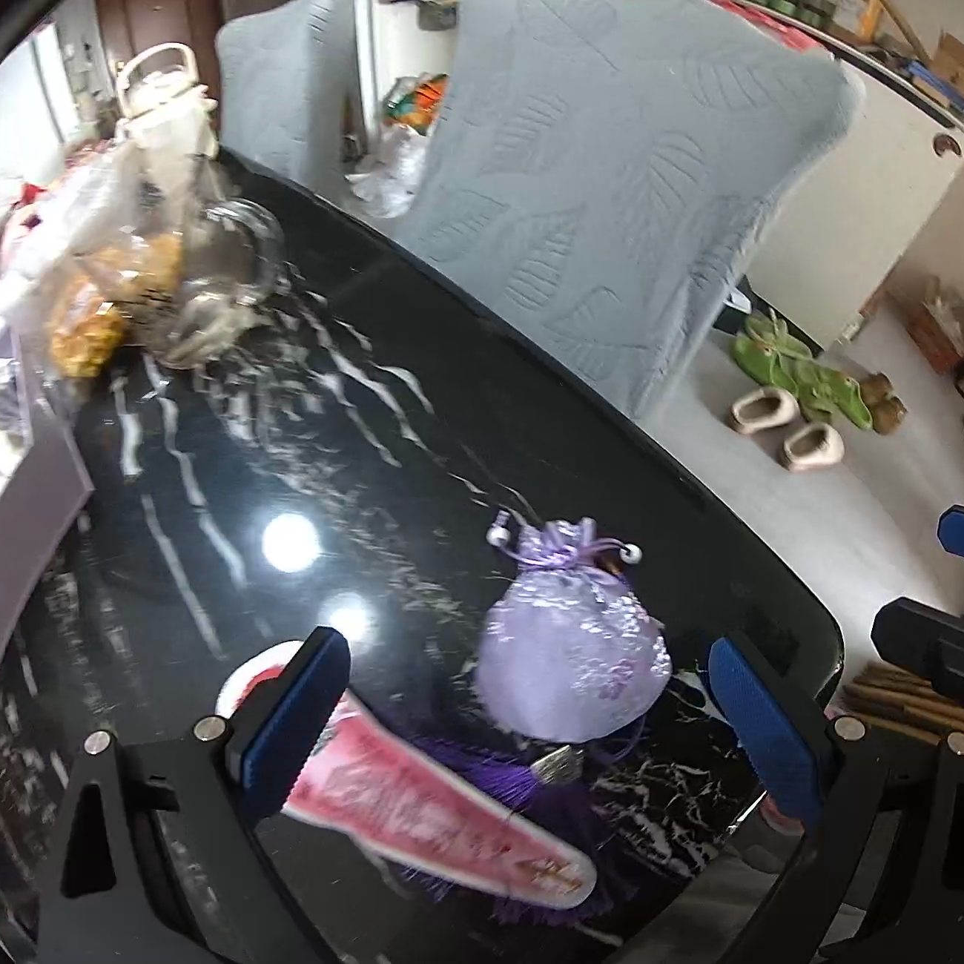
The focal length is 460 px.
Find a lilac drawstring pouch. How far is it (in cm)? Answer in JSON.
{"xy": [572, 661], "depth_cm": 13.7}
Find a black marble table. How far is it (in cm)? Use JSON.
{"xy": [245, 475], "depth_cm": 19.1}
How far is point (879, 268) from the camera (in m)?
0.884
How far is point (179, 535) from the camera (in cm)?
17.6
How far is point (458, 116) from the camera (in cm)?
38.0
